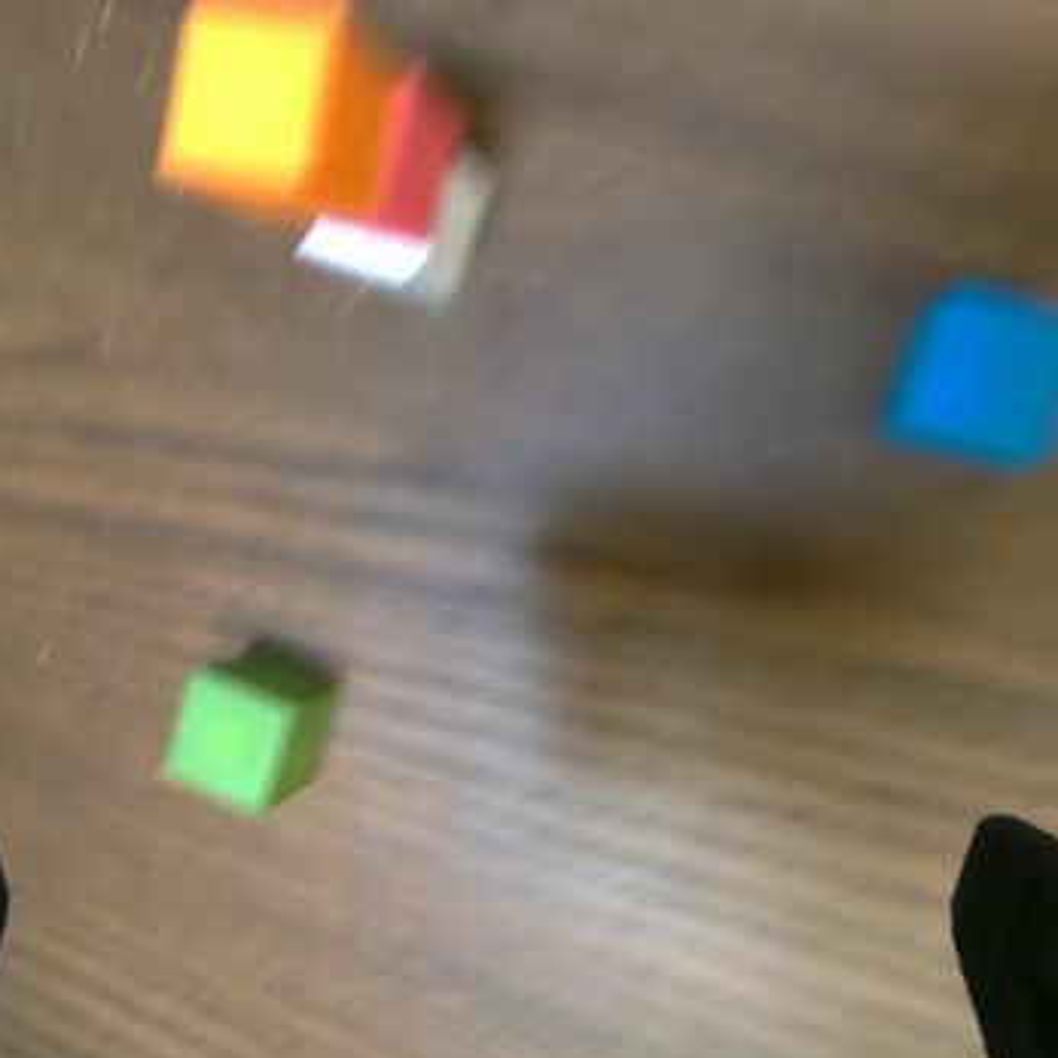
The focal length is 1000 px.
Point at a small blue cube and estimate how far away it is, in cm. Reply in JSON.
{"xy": [992, 373], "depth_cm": 17.8}
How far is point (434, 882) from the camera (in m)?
0.244
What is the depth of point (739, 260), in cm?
21.7
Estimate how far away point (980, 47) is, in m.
0.202
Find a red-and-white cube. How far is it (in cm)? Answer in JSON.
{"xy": [413, 187], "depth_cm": 20.3}
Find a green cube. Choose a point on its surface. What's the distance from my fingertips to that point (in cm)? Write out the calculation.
Where the fingertips would meet: pixel (481, 855), depth ≈ 9.8 cm
Green cube: pixel (251, 733), depth ≈ 23.3 cm
Forward = object depth − fingertip depth = 23.3 − 9.8 = 13.5 cm
Right of the fingertips ≈ -5.3 cm
Down from the fingertips ≈ 1.2 cm
Straight-line distance = √(forward² + right² + down²) = √(13.5² + (-5.3)² + 1.2²) = 14.6 cm
